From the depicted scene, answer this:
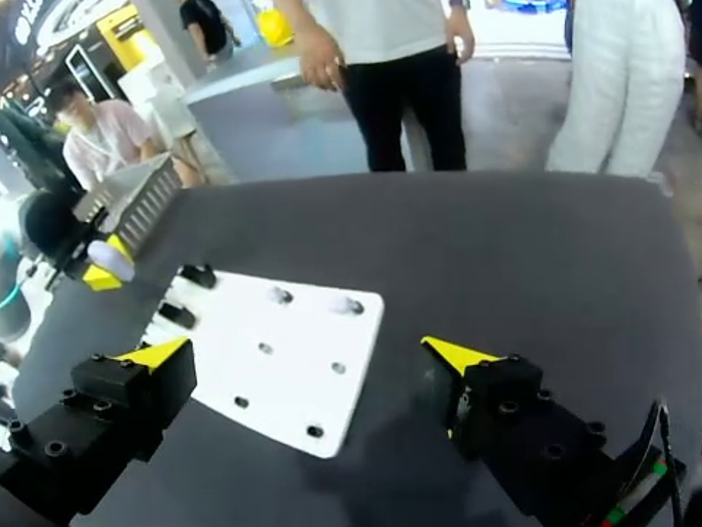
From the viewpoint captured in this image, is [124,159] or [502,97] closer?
[124,159]

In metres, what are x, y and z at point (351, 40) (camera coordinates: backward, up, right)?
(-0.624, 0.552, 0.013)

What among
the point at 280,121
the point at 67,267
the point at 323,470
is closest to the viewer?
the point at 323,470

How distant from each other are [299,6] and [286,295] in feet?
2.36

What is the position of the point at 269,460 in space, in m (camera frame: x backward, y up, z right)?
(-0.232, -0.181, -0.068)

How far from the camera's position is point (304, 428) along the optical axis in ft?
0.78

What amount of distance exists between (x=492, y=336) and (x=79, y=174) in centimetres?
163.0

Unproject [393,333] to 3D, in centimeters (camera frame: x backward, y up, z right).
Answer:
(-27.6, -6.4, 3.9)

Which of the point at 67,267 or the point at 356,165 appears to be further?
the point at 356,165

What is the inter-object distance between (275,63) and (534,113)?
151.9 centimetres

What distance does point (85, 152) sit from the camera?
3.100 ft

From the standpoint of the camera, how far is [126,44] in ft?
9.93

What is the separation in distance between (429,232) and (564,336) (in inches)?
7.07

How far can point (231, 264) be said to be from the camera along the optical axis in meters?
0.39

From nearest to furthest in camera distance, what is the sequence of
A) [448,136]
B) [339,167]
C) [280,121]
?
[448,136] < [339,167] < [280,121]

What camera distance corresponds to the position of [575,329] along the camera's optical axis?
21.7 centimetres

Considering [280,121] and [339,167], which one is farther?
[280,121]

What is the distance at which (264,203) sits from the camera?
44.6 centimetres

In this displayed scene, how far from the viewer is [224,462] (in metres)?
0.24

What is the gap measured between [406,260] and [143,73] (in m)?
4.36

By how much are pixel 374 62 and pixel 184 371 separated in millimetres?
797

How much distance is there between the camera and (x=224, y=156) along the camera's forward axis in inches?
63.34

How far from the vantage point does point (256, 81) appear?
1042 millimetres
